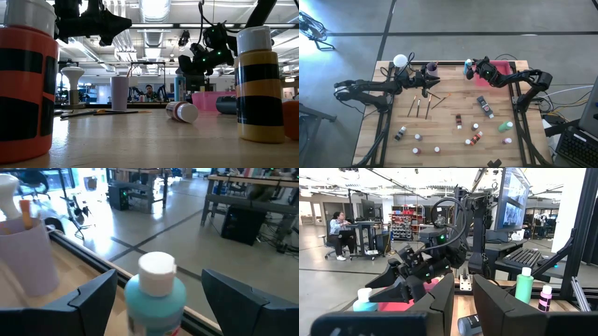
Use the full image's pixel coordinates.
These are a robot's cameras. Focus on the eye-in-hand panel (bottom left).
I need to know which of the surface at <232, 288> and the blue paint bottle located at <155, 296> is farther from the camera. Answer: the blue paint bottle located at <155, 296>
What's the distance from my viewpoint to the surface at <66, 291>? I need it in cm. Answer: about 29.5 cm
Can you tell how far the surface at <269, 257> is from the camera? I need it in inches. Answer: about 75.8 in
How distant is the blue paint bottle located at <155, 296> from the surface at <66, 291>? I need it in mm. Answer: about 254 mm
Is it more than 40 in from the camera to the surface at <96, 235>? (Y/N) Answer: Y
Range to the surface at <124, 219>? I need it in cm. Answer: about 299.1 cm
